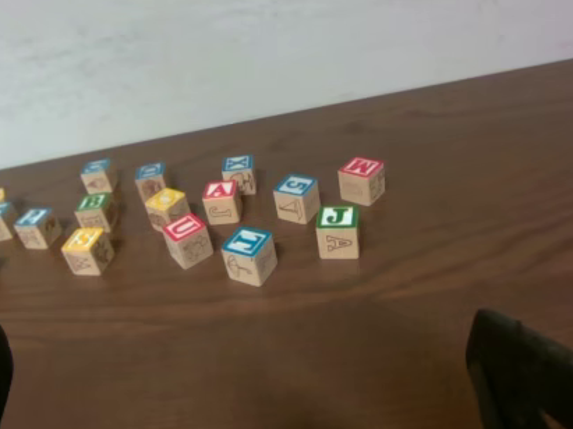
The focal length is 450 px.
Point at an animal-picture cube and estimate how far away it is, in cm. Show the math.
Location: (296, 194)
Edge pixels: (296, 174), (296, 222)
Size in pixels = 222 - 174 = 48 px
True size ≈ 4.2 cm
Depth = focal length · true size / size in pixels = 450 · 4.2 / 48 = 39.4 cm
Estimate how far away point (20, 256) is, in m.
0.46
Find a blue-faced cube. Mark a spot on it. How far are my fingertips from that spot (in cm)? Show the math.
Where the fingertips would meet: at (227, 360), depth ≈ 9.5 cm
Blue-faced cube: at (39, 229), depth ≈ 44.5 cm
Forward = object depth - fingertip depth = 44.5 - 9.5 = 35.0 cm
Right of the fingertips ≈ -18.5 cm
Down from the fingertips ≈ -0.1 cm
Straight-line distance = √(forward² + right² + down²) = √(35.0² + (-18.5)² + (-0.1)²) = 39.6 cm
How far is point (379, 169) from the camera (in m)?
0.39
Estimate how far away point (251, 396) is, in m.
0.27
